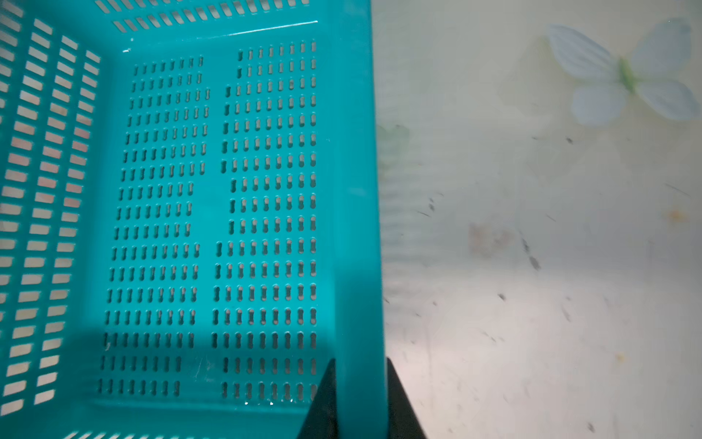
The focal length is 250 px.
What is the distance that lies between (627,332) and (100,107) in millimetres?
412

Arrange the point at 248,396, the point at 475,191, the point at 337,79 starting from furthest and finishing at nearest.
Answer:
1. the point at 475,191
2. the point at 248,396
3. the point at 337,79

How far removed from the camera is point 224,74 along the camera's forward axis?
7.51 inches

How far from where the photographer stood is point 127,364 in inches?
6.70

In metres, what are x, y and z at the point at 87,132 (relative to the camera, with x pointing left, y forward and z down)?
(0.204, 0.188, -0.069)

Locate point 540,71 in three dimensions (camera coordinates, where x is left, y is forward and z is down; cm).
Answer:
(-14.3, 19.2, -11.5)

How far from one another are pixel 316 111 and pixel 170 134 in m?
0.12

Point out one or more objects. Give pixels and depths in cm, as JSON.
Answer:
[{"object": "teal basket", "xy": [357, 152], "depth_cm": 7.3}]

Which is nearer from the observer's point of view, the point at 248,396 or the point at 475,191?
the point at 248,396

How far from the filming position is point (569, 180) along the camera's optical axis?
0.18 m

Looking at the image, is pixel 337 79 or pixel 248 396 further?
pixel 248 396

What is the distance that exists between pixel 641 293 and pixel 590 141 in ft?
0.34

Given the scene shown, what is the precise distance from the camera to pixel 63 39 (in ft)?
0.58

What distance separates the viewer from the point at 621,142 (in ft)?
0.59

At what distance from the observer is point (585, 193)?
6.99 inches

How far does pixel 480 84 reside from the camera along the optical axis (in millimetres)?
195

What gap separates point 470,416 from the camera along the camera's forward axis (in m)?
0.16

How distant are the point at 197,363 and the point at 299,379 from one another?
0.07m
